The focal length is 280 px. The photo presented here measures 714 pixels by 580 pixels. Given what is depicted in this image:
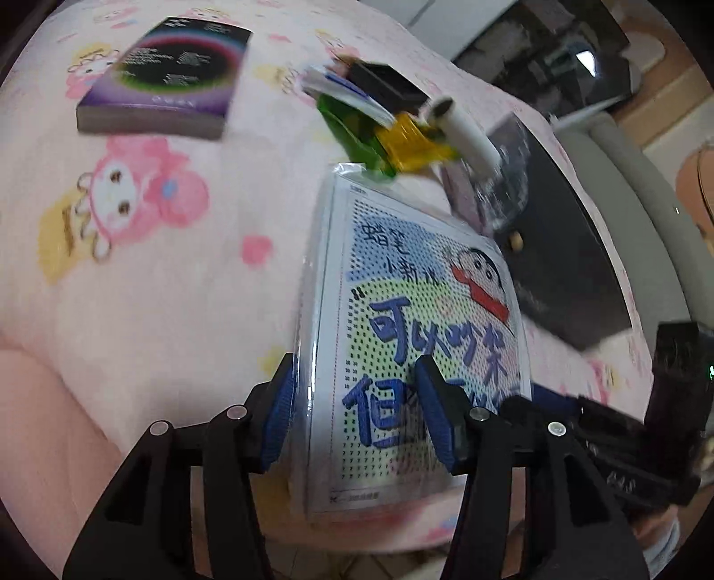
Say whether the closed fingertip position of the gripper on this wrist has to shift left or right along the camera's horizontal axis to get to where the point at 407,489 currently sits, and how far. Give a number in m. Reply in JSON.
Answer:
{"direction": "right", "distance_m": 0.022}

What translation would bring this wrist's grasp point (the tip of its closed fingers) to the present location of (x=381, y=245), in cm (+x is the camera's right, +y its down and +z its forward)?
(1.4, -5.9, 1.1)

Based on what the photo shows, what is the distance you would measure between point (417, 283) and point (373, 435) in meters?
0.079

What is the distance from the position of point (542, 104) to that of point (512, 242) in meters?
2.322

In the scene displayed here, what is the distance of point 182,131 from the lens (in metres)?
0.117

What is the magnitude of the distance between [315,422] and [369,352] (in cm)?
3.7

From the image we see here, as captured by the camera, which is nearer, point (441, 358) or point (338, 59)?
point (441, 358)

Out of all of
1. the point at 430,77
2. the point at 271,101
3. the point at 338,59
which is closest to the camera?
the point at 271,101

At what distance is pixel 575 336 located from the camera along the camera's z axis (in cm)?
29.8

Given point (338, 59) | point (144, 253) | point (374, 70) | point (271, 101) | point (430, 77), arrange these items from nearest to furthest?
1. point (144, 253)
2. point (271, 101)
3. point (374, 70)
4. point (338, 59)
5. point (430, 77)

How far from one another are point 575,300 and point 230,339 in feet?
1.048

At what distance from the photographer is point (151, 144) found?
10.4cm

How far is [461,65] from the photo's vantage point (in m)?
1.358

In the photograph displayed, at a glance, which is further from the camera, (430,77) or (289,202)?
(430,77)

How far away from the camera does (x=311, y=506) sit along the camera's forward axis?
0.246 ft

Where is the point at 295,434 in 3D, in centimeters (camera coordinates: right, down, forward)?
(-2.2, 5.3, 9.0)

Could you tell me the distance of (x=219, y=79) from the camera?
0.423ft

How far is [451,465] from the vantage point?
0.200 ft

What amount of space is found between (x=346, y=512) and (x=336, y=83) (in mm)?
292

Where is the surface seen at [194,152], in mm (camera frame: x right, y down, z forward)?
(-90, -77, 119)

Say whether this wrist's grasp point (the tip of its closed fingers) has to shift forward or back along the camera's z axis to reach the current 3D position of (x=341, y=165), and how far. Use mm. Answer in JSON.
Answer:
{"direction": "forward", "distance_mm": 39}

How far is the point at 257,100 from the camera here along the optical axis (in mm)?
161

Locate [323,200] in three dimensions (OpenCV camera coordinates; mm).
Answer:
(-18, -50, 147)

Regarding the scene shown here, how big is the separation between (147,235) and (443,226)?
17.6cm

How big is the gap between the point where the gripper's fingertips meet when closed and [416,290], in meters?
0.048

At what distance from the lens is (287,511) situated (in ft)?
0.294
